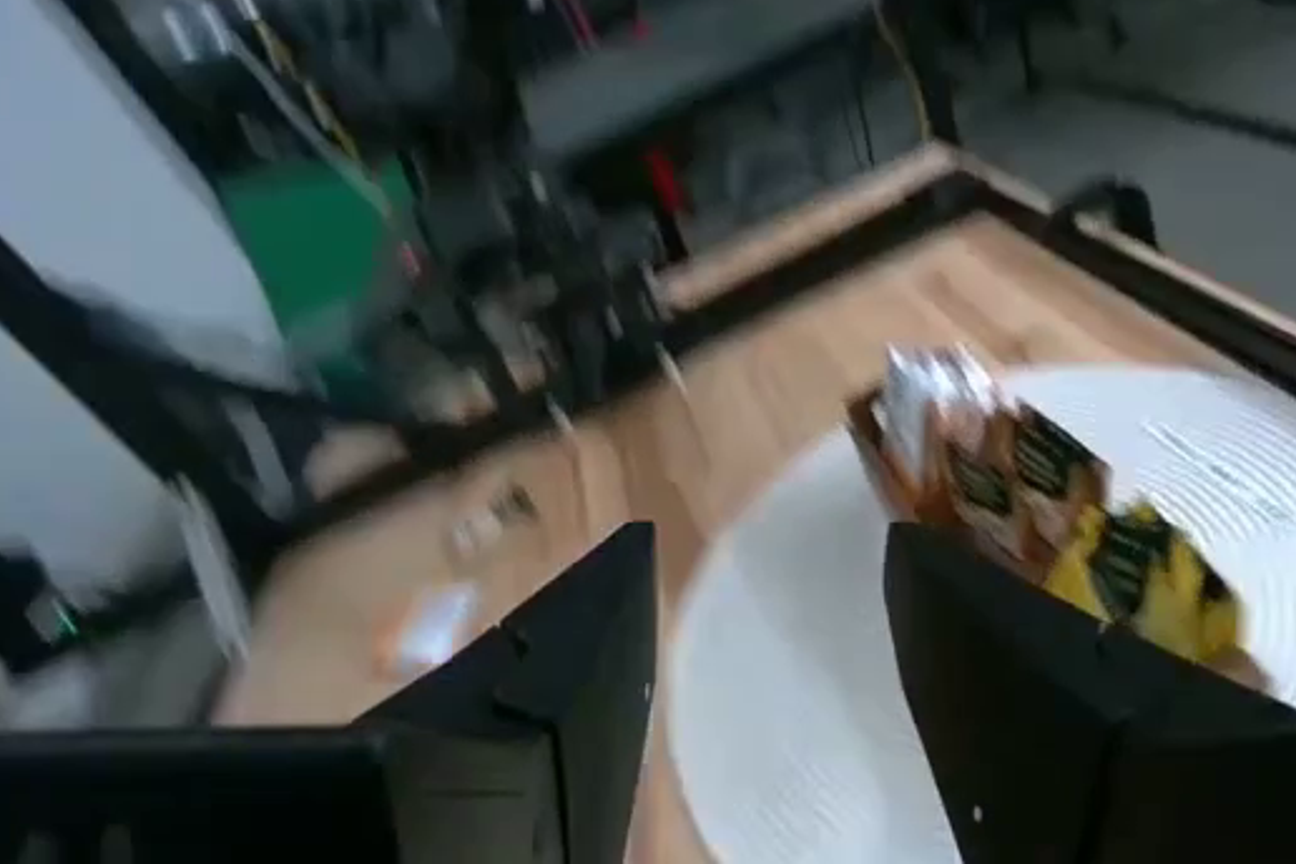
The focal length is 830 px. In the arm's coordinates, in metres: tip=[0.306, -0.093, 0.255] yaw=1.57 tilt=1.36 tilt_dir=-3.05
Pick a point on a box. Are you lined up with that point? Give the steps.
Box: at (1033, 506)
Where the gripper would land, going straight down: below the image
Error right in the image: about 0.064 m
Error up in the image: about 0.211 m
Image right, in the arm's axes = (cos(yaw), sin(yaw)) = (cos(1.57), sin(1.57)) = (0.001, 1.000)
Image up, in the arm's axes = (-sin(yaw), cos(yaw)) = (-1.000, 0.001)
Move = error right * image right + error up * image up = 0.064 * (0.001, 1.000) + 0.211 * (-1.000, 0.001) = (-0.211, 0.064) m
Goal = tip + move = (0.306, -0.093) + (-0.211, 0.064) = (0.095, -0.029) m
Length of the move = sqrt((-0.211)^2 + 0.064^2) = 0.220 m
Lined up (within 0.02 m)? 0.220 >= 0.02, so no
